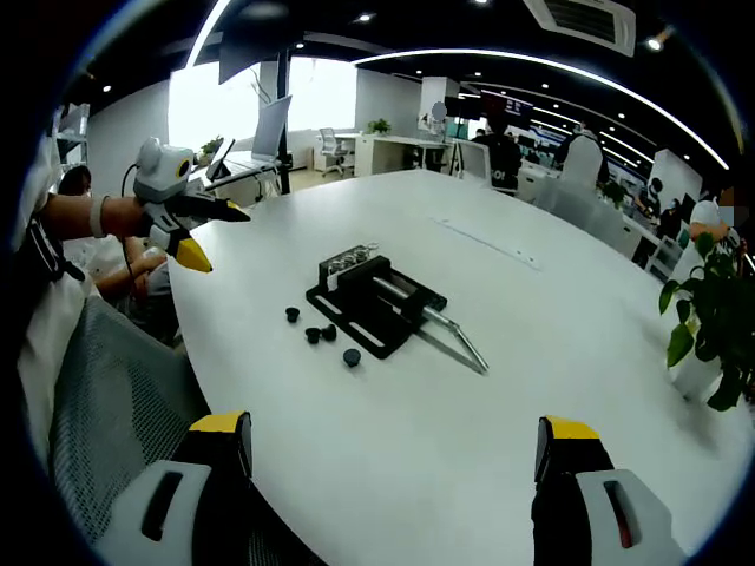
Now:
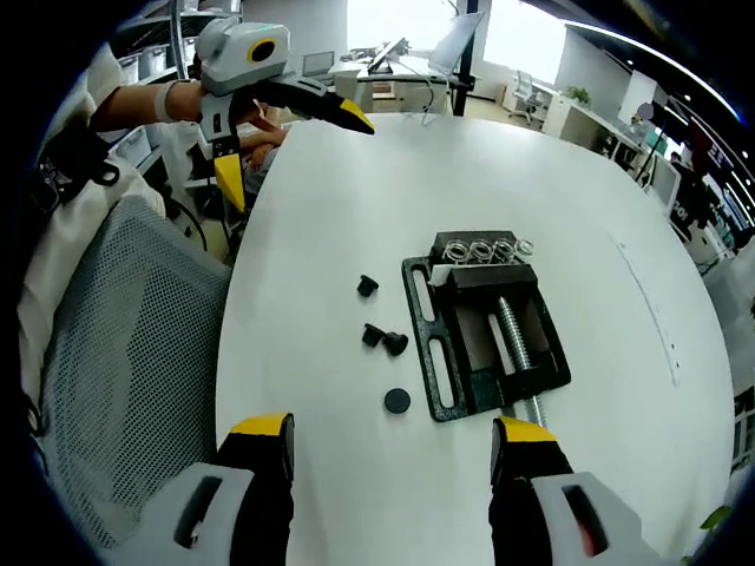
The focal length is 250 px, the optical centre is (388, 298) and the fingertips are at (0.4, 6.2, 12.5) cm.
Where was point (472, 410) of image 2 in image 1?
[399, 343]
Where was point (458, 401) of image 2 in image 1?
[386, 343]
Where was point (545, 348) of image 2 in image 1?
[415, 289]
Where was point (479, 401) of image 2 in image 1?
[400, 335]
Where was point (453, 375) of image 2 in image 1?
[372, 330]
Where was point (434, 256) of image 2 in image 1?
[323, 277]
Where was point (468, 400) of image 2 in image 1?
[392, 338]
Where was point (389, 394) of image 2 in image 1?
[345, 354]
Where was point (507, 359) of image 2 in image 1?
[396, 306]
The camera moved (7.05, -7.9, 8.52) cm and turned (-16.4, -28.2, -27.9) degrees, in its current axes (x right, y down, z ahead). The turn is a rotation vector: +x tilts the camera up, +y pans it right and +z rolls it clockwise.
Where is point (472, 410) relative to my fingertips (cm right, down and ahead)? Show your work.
In image 1: (399, 343)
Lens distortion: too large to triangulate
Depth ≈ 15.8 cm
Right of the camera ≈ 6.0 cm
Down from the camera ≈ 8.0 cm
Offset = (right, down, depth) - fingertips = (6.0, 8.0, 15.8) - (0.4, 6.2, 12.5) = (5.6, 1.8, 3.3) cm
Between the fingers? no
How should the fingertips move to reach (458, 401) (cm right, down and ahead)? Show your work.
In image 1: (386, 343)
Lens distortion: too large to triangulate
Depth ≈ 16.9 cm
Right of the camera ≈ 5.2 cm
Down from the camera ≈ 7.7 cm
Offset = (right, down, depth) - fingertips = (5.2, 7.7, 16.9) - (0.4, 6.2, 12.5) = (4.8, 1.5, 4.4) cm
Between the fingers? no
